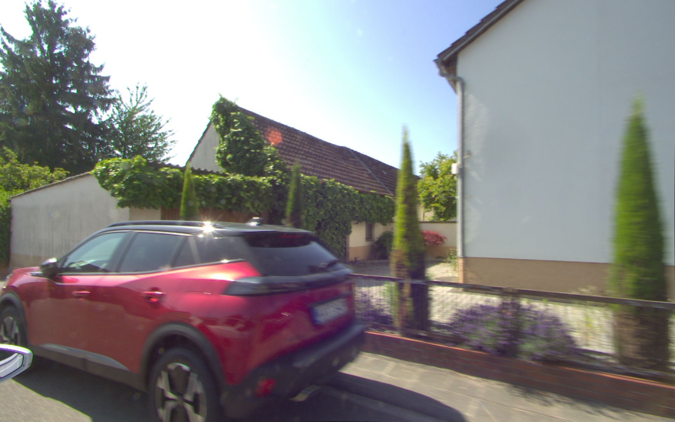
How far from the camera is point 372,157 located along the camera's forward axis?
21206 millimetres

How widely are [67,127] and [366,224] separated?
87.6ft

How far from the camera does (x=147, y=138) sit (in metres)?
29.3

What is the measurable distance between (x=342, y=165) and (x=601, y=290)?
10735mm

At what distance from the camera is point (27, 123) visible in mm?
24616

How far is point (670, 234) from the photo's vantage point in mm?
2909

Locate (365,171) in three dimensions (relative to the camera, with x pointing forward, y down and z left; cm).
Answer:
(1722, -219, -135)

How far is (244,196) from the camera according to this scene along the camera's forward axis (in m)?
8.50

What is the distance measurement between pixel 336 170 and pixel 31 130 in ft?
82.9

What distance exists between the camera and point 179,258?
2.75 metres

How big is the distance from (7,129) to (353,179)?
24.8 meters

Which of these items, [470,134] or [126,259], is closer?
[126,259]

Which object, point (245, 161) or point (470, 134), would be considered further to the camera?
point (245, 161)

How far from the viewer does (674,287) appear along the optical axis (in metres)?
2.88

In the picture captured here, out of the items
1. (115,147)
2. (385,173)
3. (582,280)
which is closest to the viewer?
(582,280)

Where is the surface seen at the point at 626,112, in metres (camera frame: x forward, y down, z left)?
(6.18, -1.81, -5.17)

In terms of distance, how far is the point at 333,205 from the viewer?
11659mm

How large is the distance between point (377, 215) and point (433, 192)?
4.07 metres

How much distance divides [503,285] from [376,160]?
49.9 ft

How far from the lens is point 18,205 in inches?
405

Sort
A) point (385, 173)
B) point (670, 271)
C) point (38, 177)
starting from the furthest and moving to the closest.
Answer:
point (385, 173), point (38, 177), point (670, 271)

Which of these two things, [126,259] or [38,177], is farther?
[38,177]

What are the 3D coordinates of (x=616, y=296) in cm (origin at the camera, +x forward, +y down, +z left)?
(619, 136, -499)
